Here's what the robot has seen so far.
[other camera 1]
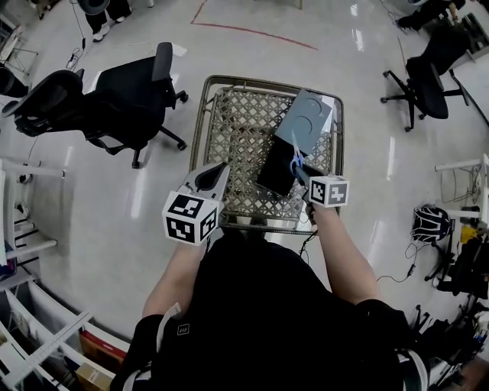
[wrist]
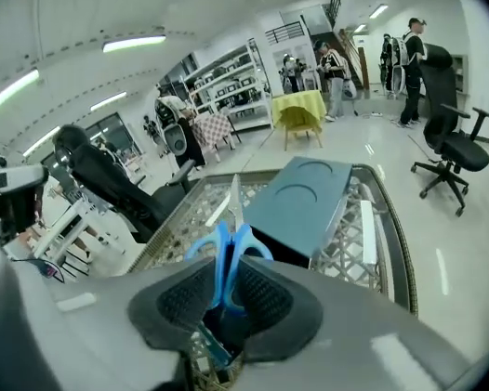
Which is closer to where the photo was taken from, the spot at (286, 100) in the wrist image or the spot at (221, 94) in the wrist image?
spot at (286, 100) in the wrist image
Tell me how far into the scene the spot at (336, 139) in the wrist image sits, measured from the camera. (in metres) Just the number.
1.83
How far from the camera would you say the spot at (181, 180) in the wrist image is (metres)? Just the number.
0.72
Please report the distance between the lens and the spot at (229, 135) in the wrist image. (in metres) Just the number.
2.53
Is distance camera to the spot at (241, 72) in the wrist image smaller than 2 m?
no
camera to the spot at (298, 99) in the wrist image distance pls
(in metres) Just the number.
1.31
